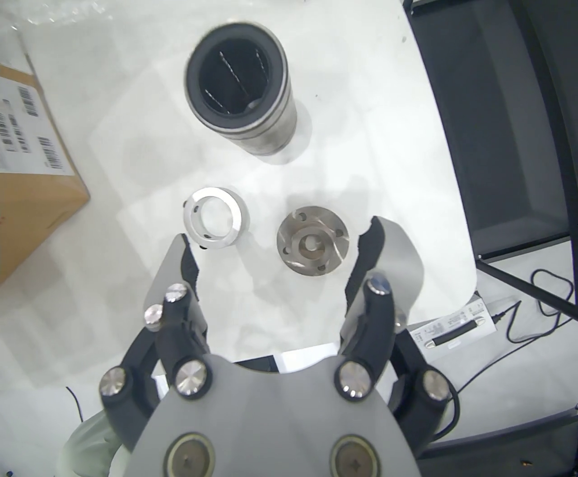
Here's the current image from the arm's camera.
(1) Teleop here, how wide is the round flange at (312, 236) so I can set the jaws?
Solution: Looks like 5.8cm.
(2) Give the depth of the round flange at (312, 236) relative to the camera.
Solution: 17.4cm from the camera.
